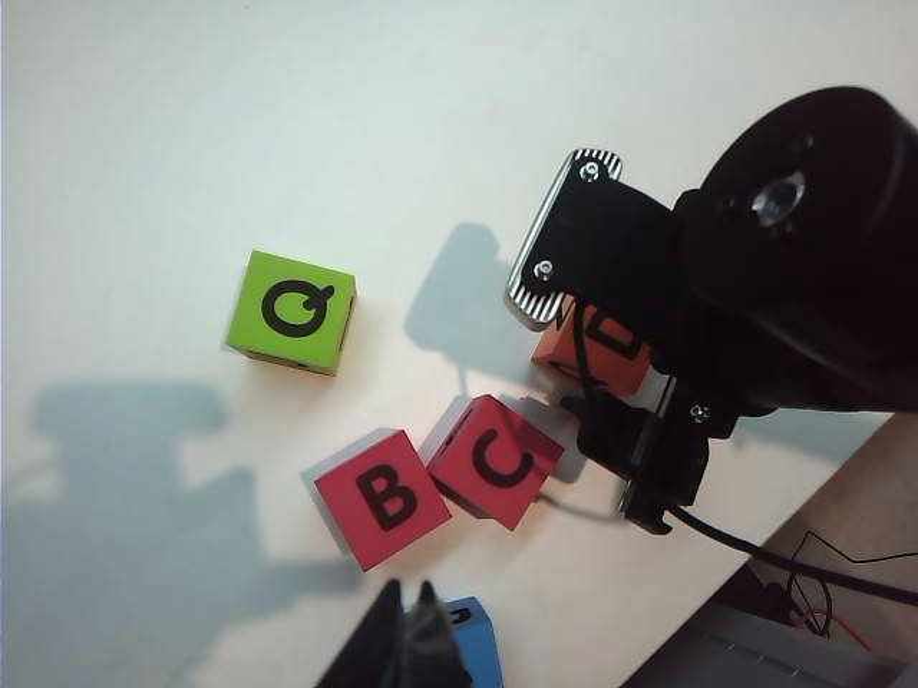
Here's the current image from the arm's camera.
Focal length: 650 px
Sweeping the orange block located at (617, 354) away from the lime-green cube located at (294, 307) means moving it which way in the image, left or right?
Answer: right
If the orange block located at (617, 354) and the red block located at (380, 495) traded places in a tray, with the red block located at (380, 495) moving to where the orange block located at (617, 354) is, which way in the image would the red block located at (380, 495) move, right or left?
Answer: right
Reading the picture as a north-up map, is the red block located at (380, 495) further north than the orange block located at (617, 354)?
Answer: no
